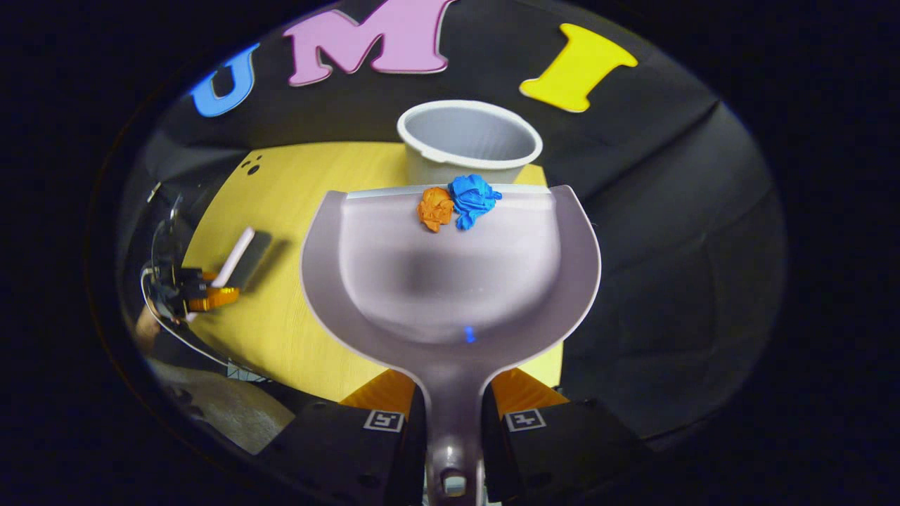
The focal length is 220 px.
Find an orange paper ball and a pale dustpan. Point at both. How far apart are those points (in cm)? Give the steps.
Orange paper ball: pixel (434, 209), depth ≈ 17.6 cm
Pale dustpan: pixel (451, 281), depth ≈ 17.5 cm
Offset across the image ≈ 6.7 cm
Depth offset = 17.6 − 17.5 = 0.1 cm
Total distance = √(offset across the image² + depth offset²) = √(6.7² + 0.1²) = 6.7 cm
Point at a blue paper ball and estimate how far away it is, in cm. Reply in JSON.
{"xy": [473, 199], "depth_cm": 17.3}
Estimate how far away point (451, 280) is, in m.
0.176
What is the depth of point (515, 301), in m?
0.169
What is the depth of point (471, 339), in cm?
15.5
